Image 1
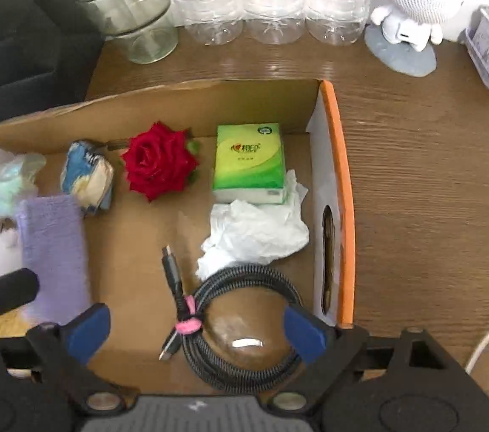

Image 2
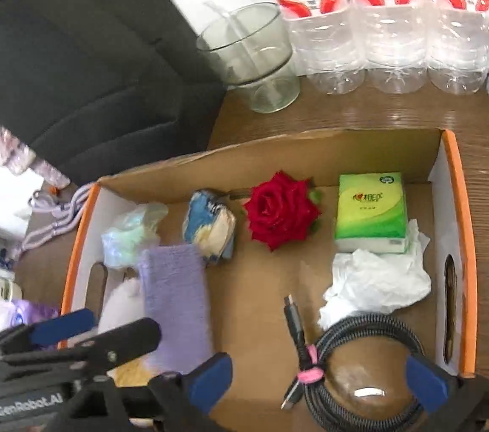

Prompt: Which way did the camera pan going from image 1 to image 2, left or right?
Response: Left.

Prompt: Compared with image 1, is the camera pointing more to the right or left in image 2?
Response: Left.

